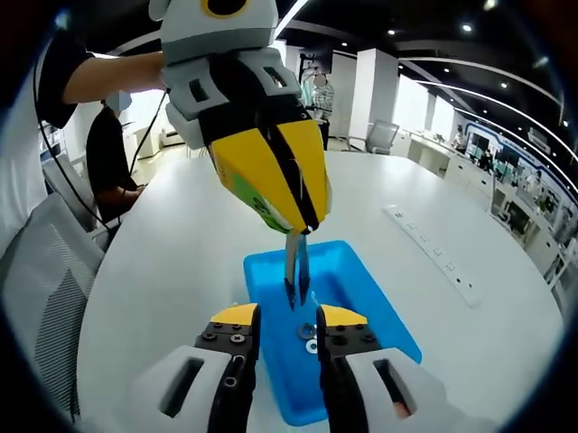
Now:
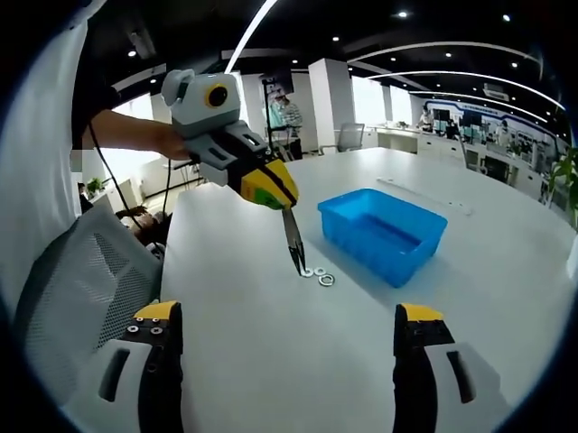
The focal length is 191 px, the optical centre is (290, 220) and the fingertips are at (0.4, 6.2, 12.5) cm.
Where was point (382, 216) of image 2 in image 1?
[349, 290]
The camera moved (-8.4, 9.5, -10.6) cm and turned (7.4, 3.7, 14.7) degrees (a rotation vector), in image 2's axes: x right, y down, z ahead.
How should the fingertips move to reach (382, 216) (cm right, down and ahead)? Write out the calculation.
Same point in image 1: (349, 290)
Lens distortion: small
With the camera's turn undone = (349, 290) rotated by (-7.4, -3.7, -14.7) degrees = (358, 301)
Shift in y = 301 - 216 = 85 px
Pixels from centre = 301 - 220 = 81 px
Depth = (focal length · move down - pixels from centre · move ahead) / shift = (191 · 9.5 - 81 · (-10.6)) / 85 = (1814.5 - (-858.6)) / 85 = 2673.1 / 85 = 31.4 cm
Right of the camera ≈ 16.5 cm
Down from the camera ≈ -0.7 cm
From the fingertips = (right, down, depth) - fingertips = (16.5, -0.7, 31.4) - (0.4, 6.2, 12.5) = (16.1, -6.9, 18.9) cm
Between the fingers? no
